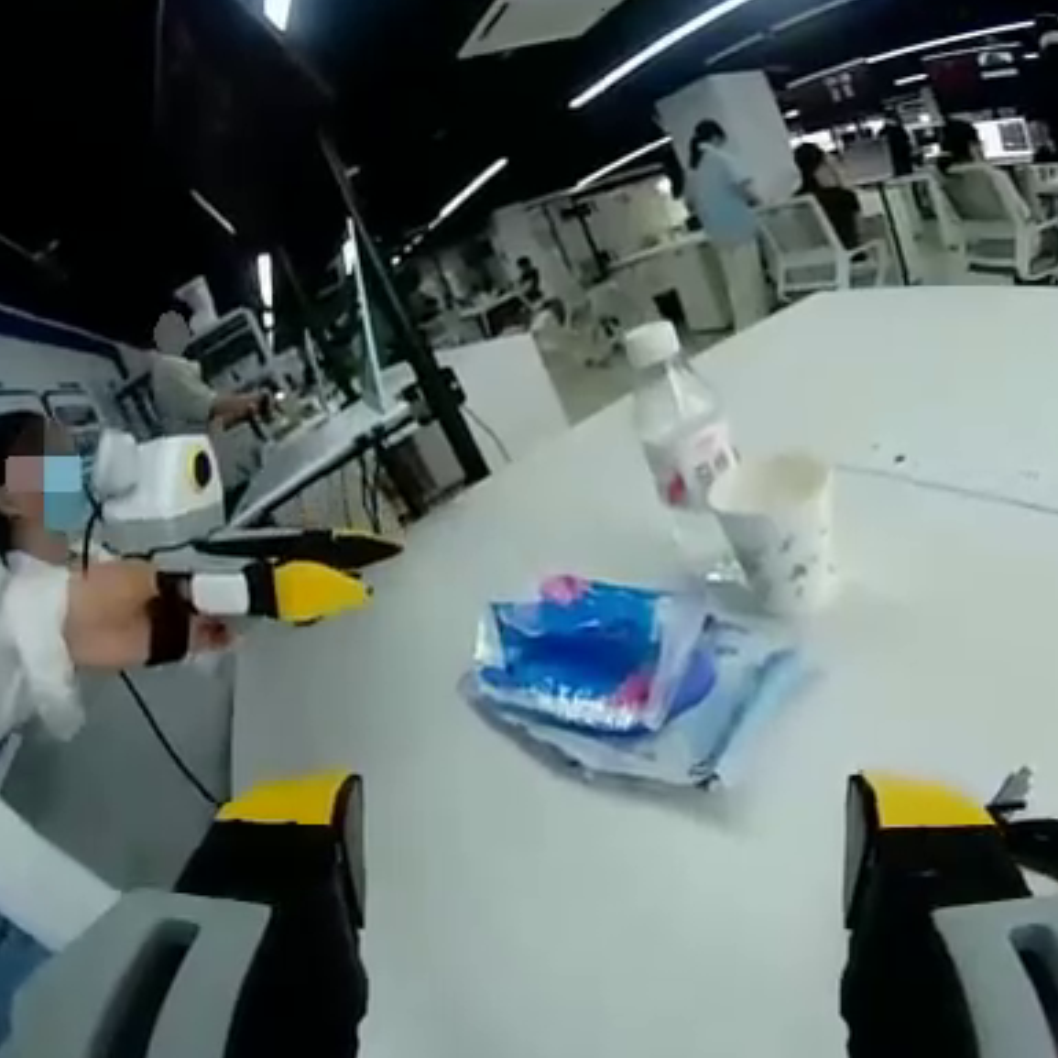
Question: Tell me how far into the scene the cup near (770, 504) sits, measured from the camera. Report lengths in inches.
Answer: Close to 12.4 in.

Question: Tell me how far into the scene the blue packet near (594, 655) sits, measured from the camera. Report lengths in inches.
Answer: Close to 13.0 in.

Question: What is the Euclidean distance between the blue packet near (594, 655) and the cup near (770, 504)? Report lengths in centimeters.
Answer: The distance is about 13.2 cm.

